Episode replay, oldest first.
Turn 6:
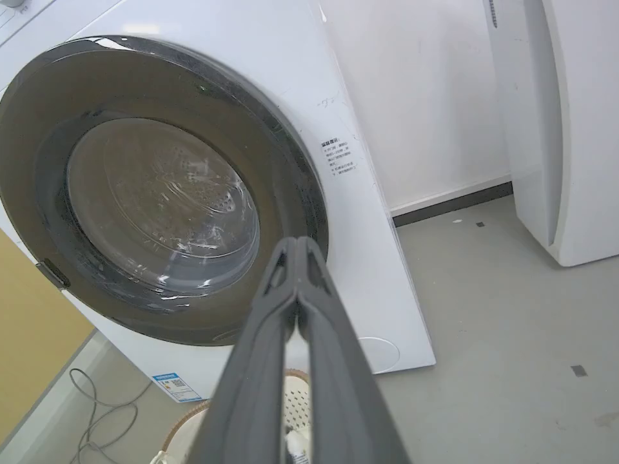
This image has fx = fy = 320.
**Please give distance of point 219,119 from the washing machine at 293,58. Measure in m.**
About 0.103 metres

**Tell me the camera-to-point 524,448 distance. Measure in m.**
About 0.467 metres

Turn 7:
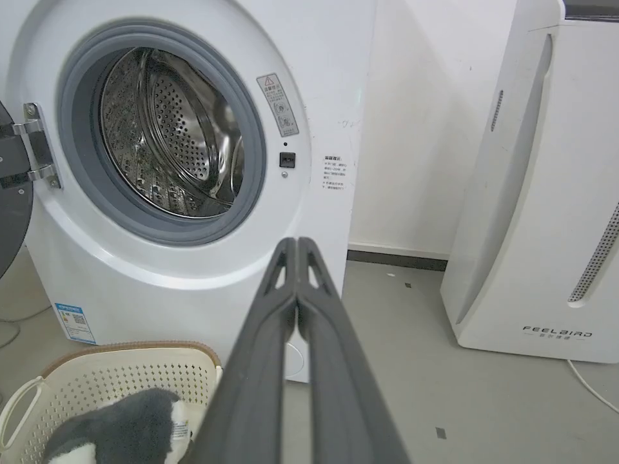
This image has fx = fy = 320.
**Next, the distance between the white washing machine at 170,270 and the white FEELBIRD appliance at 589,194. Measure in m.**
About 0.741 metres

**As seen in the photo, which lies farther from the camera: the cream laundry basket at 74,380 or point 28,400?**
Point 28,400

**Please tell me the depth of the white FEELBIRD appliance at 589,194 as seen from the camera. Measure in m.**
About 0.549 metres

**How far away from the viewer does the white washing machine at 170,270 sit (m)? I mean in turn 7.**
About 0.567 metres

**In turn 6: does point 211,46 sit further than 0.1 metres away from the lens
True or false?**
True

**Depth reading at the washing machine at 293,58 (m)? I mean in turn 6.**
About 0.334 metres

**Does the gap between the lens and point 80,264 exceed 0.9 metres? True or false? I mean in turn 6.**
False

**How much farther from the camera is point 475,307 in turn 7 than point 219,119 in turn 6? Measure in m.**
0.359 metres

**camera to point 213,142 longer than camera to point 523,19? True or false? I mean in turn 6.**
False

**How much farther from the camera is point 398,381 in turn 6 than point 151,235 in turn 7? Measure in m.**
0.084 metres

